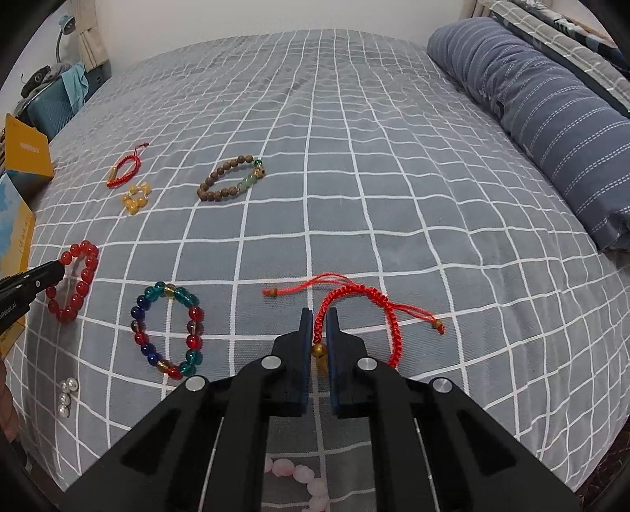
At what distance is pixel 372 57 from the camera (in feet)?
1.825

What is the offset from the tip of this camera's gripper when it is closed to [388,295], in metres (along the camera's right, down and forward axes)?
(0.043, -0.011, 0.028)

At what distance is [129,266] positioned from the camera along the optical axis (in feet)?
0.505

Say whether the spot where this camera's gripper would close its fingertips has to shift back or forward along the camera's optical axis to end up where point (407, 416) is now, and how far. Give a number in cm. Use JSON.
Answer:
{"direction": "back", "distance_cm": 8.0}

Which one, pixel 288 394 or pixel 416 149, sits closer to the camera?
pixel 288 394

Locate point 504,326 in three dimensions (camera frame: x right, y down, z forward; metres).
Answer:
(0.143, 0.055, 0.145)

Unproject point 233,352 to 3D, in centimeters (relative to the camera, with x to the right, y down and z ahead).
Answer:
(-5.4, 5.8, 13.2)

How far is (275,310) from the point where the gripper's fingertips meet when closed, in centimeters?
3.6

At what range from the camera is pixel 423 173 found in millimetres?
234

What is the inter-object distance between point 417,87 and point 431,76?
188mm

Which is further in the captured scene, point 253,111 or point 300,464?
point 253,111

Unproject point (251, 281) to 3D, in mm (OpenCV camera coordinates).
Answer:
(-47, 16, 157)

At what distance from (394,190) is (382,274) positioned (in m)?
0.092

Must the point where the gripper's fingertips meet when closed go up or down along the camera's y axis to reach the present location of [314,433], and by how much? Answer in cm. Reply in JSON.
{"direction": "down", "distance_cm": 6.3}

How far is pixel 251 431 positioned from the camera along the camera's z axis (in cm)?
4.5

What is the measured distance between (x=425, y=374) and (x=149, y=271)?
0.210 metres

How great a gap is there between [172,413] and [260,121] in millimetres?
340

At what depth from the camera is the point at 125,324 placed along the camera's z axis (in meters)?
0.130

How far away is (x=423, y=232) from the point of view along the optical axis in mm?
187

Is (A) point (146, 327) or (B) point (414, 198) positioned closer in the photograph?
(A) point (146, 327)

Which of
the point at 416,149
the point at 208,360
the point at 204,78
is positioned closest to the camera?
the point at 208,360

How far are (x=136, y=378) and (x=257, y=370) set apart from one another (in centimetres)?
12.5

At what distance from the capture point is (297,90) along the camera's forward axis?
0.378m

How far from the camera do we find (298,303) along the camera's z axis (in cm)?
15.1

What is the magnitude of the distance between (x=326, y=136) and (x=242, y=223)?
0.529 feet

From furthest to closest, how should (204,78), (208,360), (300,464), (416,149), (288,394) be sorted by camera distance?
(204,78)
(416,149)
(208,360)
(300,464)
(288,394)

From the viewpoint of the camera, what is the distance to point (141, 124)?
0.324 m
